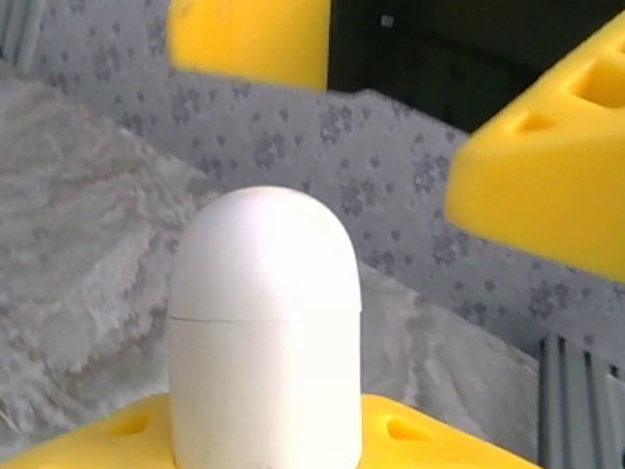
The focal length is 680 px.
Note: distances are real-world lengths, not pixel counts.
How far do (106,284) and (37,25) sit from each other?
0.455m

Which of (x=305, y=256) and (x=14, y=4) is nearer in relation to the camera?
(x=305, y=256)

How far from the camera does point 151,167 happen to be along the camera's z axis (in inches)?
27.90

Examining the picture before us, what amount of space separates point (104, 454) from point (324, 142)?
70.6 cm

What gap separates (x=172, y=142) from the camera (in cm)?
82.4

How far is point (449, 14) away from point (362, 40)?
0.097 ft

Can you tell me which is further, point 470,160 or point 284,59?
point 284,59

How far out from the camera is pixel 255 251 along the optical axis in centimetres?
6.9

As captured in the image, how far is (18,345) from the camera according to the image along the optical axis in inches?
17.43

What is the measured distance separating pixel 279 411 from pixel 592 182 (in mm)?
69

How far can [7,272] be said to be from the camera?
492mm

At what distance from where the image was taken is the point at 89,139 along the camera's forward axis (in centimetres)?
70.3

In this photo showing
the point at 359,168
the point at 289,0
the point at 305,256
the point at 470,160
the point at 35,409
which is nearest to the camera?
the point at 305,256

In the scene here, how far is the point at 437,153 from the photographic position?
2.407 ft

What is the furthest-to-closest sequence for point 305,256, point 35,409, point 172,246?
point 172,246, point 35,409, point 305,256

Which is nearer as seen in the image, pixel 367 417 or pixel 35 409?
pixel 367 417

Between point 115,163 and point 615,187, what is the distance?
630mm

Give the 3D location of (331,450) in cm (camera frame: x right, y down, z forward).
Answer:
(0.2, 2.1, 7.0)

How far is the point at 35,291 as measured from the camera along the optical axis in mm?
490

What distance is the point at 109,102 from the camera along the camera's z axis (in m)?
0.829

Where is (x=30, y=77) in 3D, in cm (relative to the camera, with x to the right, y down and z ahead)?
(-33.2, -18.5, 76.3)

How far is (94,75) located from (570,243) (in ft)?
2.613

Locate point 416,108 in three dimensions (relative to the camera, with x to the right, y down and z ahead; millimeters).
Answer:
(32, -40, 215)
